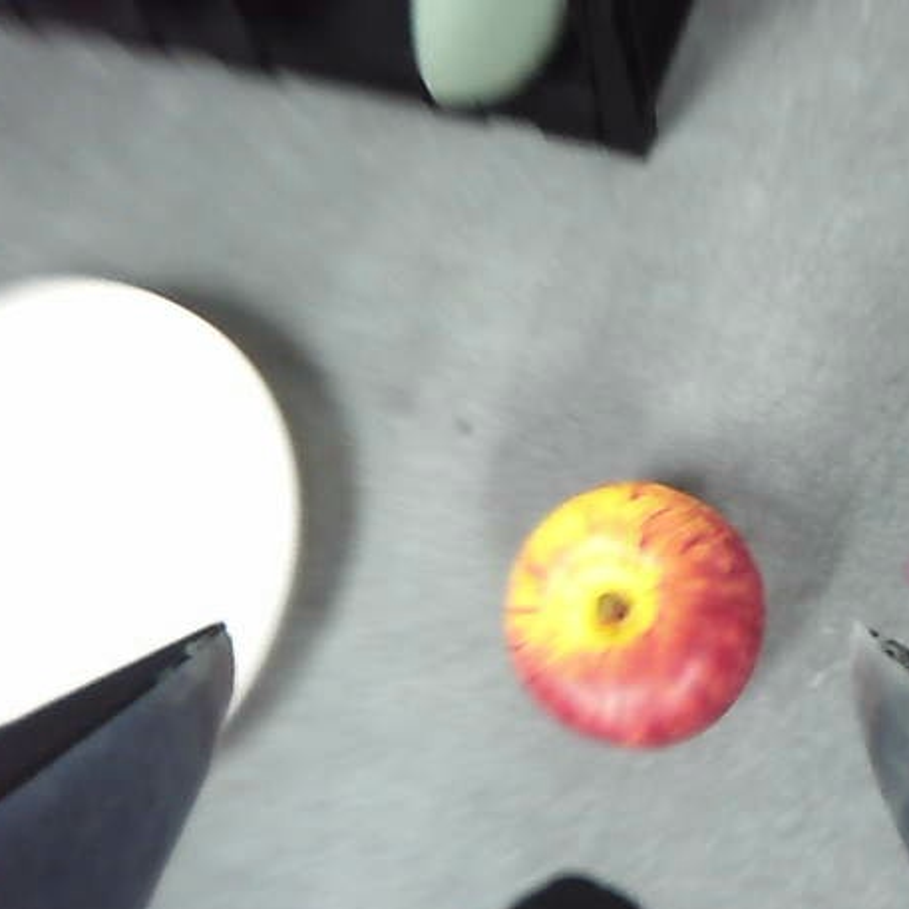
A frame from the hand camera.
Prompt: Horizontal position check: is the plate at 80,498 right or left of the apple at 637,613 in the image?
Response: left

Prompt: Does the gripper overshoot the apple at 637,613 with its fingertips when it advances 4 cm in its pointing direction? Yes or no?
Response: no

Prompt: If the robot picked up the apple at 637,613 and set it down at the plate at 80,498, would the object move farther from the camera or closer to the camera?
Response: farther

